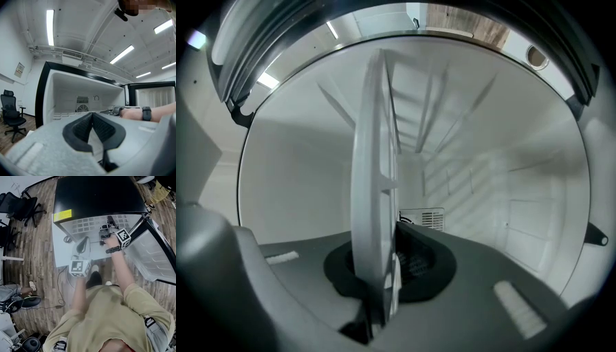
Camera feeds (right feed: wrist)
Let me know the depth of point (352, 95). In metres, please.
Roughly 0.08m from the viewpoint.
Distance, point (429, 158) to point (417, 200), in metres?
Somewhere around 0.10m.
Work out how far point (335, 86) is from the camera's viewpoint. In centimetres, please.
I'd estimate 7cm.
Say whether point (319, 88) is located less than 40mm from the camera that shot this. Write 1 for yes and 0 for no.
0
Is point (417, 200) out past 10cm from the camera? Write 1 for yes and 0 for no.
1
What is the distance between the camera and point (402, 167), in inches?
That's 9in.
